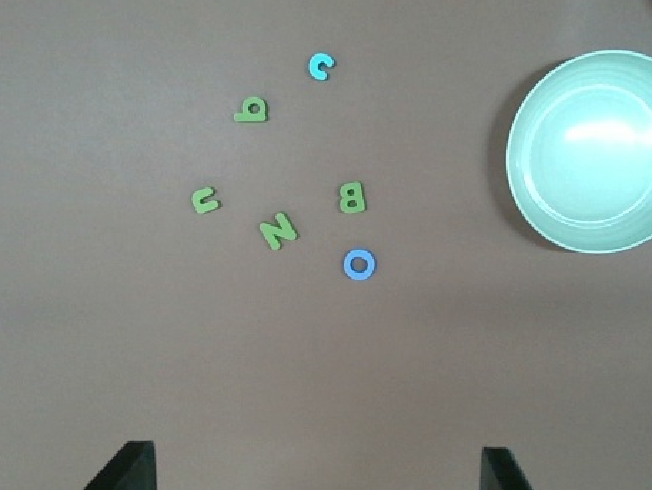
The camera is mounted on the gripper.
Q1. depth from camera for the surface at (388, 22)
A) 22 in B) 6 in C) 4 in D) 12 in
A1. A

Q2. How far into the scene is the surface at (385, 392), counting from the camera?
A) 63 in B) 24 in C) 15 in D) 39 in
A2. B

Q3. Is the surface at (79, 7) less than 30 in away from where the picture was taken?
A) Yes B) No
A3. A

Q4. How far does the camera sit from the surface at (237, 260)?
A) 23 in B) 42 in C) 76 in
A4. A

